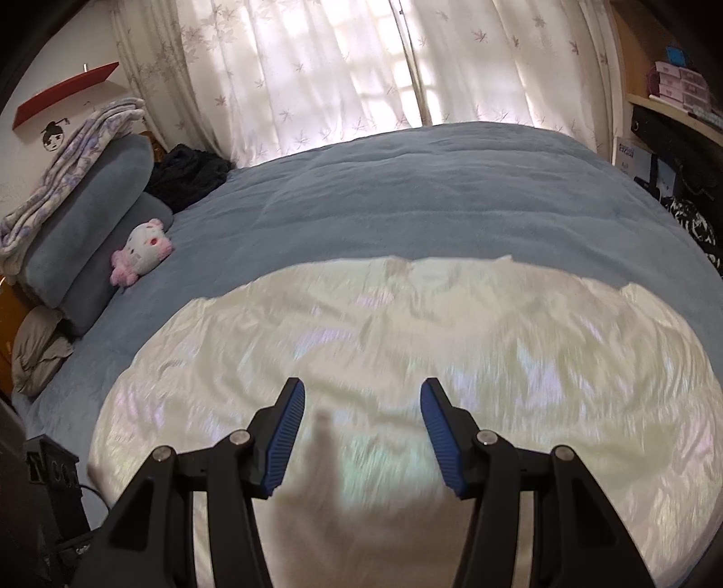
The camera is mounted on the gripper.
For the spot at pixel <197, 114> versus the spot at pixel <159, 302>, closer to the camera is the spot at pixel <159, 302>.
In this image, the depth of the blue bed at pixel <429, 199> is roughly 0.451m.
From where the picture was taken, the spot at pixel <471, 429> is about 0.084m away.
The spot at pixel <514, 453> is at a depth of 0.066m.
Comparing how far the spot at pixel <478, 106> and the spot at pixel <270, 448> are from the camera, the farther is the spot at pixel <478, 106>.
The range from the camera to the spot at pixel <490, 109> is 0.805m.
